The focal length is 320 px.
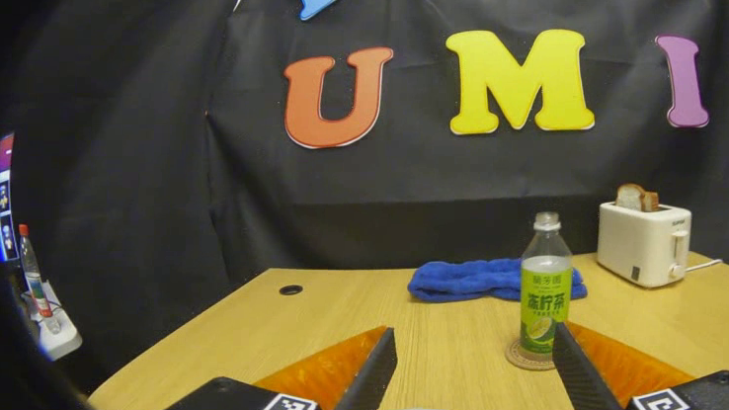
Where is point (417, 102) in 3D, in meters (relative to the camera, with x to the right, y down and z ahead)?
(0.113, -0.275, 0.702)

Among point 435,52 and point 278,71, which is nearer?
point 435,52

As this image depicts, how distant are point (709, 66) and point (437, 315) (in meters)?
1.008

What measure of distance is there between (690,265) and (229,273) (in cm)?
119.5

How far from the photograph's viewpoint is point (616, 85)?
508mm

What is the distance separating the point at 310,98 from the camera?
806mm

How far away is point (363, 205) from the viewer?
0.746 m

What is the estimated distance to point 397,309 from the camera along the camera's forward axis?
1.700 feet

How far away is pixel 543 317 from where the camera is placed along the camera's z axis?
11.11 inches

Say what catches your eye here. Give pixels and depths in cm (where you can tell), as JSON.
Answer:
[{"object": "white toaster", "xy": [644, 240], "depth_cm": 37.2}, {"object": "wooden table", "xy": [727, 324]}, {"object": "blue towel", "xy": [480, 280], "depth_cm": 52.2}, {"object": "water bottle", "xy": [545, 294]}, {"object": "round coaster", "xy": [522, 357], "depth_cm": 31.2}]

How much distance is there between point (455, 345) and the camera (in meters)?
0.378

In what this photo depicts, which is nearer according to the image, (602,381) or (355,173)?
(602,381)

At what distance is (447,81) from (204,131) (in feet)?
2.370

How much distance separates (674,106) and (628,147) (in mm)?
190

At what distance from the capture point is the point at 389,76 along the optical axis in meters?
0.731

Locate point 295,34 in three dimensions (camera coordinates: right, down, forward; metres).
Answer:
(-0.261, -0.583, 0.843)

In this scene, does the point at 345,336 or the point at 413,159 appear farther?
the point at 413,159

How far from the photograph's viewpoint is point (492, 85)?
63.3 cm
